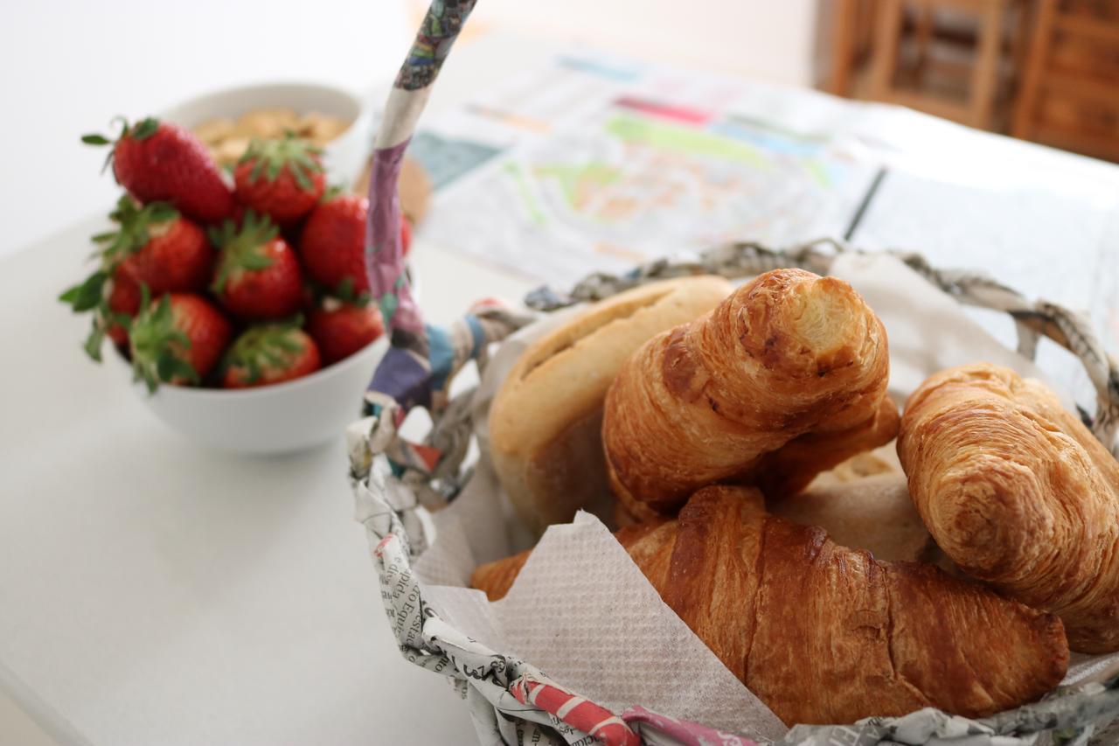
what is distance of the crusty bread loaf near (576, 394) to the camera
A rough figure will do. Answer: 470 mm
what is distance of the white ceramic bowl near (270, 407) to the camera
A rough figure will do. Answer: 511 mm
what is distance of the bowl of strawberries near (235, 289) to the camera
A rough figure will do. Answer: 515 mm
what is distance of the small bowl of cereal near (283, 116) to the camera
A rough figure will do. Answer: 688 mm
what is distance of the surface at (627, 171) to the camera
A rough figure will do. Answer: 739 mm
